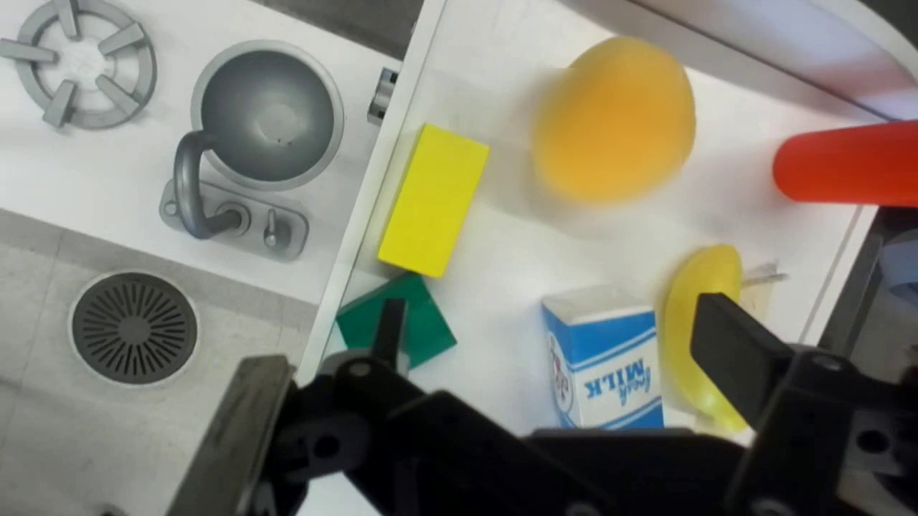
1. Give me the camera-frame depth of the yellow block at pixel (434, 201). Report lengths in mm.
212 mm.
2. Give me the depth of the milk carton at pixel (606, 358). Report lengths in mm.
225 mm.
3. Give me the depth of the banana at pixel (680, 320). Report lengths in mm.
264 mm.
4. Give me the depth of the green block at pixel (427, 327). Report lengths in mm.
223 mm.
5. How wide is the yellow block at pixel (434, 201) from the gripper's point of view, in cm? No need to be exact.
3 cm.
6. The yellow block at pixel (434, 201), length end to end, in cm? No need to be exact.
6 cm.
